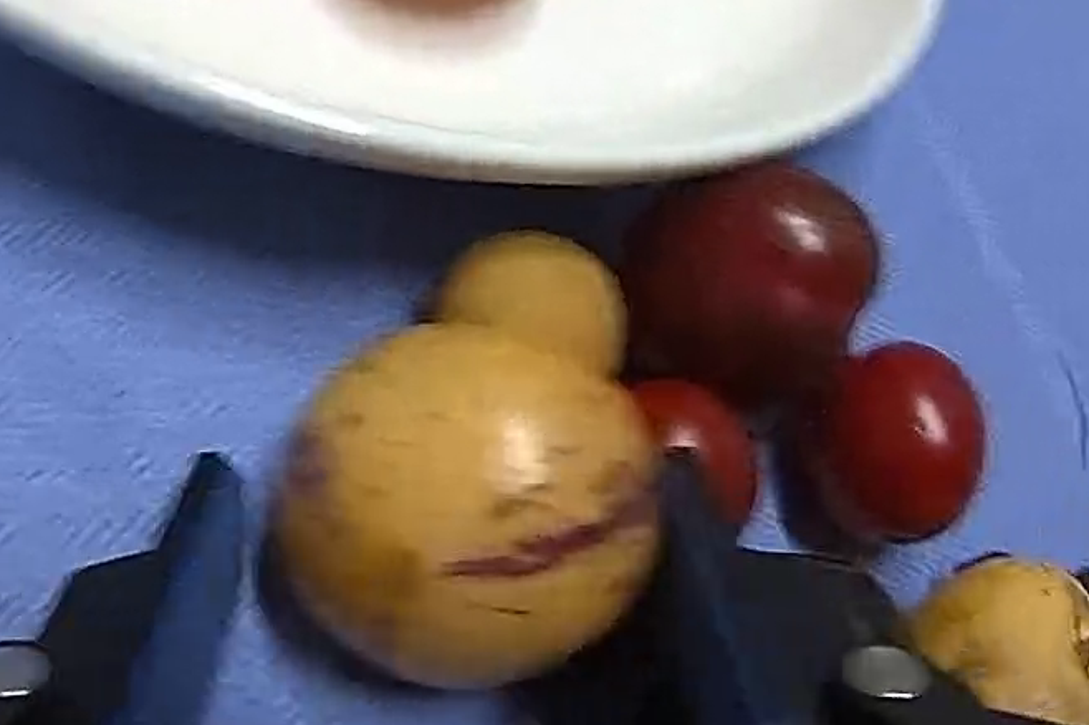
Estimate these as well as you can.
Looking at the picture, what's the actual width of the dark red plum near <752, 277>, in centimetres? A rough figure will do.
~4 centimetres.
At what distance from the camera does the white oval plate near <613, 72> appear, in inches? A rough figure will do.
~7 inches.
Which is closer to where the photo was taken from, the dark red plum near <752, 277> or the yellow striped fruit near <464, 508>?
The yellow striped fruit.
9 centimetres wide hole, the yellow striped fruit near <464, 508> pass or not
Yes.
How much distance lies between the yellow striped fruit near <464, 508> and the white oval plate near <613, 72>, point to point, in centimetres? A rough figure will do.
~11 centimetres.
